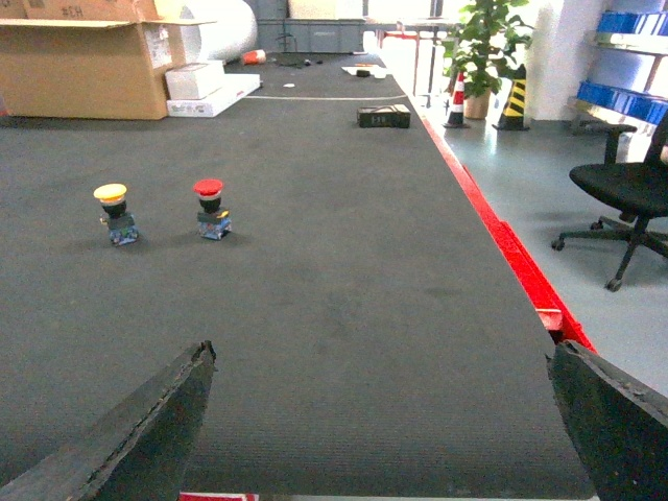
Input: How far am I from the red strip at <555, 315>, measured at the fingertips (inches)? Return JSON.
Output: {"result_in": 17.2}
